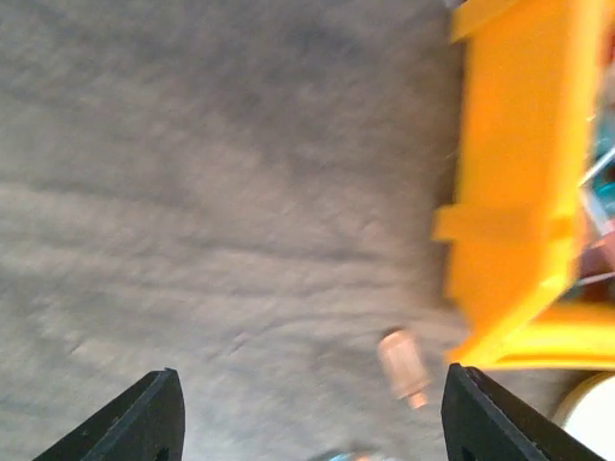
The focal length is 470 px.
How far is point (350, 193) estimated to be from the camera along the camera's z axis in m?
0.204

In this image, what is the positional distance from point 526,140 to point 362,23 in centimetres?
9.1

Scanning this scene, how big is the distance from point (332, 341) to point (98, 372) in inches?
3.72

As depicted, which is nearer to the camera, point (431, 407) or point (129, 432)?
point (129, 432)

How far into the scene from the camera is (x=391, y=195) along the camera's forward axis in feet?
0.684

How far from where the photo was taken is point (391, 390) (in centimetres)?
20.9

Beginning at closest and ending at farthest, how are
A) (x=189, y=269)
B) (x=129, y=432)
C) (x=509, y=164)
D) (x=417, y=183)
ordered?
(x=129, y=432) → (x=509, y=164) → (x=189, y=269) → (x=417, y=183)

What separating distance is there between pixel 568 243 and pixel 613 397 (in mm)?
148

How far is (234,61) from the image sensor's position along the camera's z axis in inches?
7.56

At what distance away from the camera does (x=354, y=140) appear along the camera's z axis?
204mm

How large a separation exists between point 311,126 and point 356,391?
0.116 meters

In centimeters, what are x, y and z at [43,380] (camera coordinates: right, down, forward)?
(-10.0, 5.7, 17.8)

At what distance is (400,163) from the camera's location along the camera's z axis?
209 millimetres

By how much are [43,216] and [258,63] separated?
0.338 ft

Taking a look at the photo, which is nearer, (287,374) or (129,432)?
(129,432)

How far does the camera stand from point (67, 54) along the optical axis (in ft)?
0.585

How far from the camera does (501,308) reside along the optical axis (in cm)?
15.9

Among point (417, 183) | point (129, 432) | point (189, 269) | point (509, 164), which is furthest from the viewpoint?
point (417, 183)

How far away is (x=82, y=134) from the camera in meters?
0.180

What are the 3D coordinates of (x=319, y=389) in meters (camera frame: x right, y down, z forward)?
(0.005, 0.068, 0.202)

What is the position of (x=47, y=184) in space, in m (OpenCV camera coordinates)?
(-0.098, -0.017, 0.177)

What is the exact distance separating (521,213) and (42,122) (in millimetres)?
175
